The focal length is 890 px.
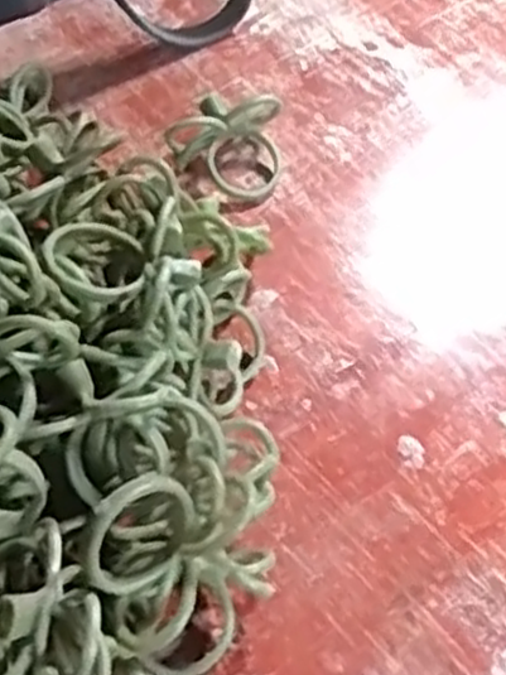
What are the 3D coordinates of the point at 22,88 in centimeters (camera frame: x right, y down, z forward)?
(-6.6, -7.2, 25.4)

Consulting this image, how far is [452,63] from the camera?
285 mm

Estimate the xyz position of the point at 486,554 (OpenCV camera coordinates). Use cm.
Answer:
(5.4, 4.9, 20.7)

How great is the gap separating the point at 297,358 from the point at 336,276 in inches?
1.08

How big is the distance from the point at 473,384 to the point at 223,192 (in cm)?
8.8

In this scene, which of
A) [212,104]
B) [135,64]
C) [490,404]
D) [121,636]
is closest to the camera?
[121,636]

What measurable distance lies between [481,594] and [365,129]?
0.139 meters

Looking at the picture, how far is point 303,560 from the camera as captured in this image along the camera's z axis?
0.673 feet

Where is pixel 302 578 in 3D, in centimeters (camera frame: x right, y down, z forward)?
(1.1, 5.3, 20.4)

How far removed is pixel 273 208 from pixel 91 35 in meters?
0.091

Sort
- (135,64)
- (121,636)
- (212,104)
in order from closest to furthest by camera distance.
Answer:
1. (121,636)
2. (212,104)
3. (135,64)

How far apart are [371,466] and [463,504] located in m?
0.023

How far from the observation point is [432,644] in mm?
198

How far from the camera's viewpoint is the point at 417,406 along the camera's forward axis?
224mm

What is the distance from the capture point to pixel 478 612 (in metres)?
0.201

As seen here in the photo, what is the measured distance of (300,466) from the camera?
21.5 centimetres

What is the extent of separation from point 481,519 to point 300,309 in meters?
0.069

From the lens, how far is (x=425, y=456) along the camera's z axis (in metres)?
0.218

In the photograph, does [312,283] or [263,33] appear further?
[263,33]

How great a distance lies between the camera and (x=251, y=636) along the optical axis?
7.79 inches

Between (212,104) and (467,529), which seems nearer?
(467,529)

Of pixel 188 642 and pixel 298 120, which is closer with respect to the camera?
pixel 188 642

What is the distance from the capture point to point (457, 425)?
222 millimetres
